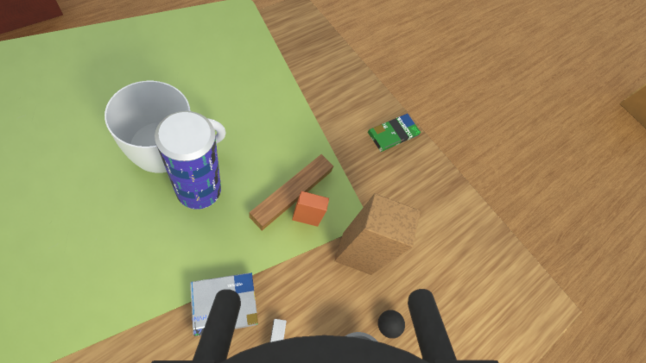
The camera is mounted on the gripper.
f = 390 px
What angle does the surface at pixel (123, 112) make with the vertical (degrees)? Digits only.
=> 3
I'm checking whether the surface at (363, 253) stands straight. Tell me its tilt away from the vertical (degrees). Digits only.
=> 0
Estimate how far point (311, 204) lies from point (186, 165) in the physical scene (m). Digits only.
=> 0.14
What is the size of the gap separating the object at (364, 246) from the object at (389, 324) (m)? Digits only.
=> 0.04
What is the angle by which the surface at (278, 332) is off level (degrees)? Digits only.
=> 0
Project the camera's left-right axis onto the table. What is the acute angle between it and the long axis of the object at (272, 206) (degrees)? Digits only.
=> 45
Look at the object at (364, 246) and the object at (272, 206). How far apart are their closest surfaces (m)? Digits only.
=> 0.07
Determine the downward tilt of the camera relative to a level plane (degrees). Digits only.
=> 63
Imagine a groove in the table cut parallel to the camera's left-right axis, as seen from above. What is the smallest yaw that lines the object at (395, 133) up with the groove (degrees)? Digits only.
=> 30
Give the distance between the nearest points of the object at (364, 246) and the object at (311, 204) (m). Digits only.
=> 0.03
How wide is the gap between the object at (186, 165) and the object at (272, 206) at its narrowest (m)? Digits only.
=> 0.04
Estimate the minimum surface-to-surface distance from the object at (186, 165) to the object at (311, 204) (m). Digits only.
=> 0.09
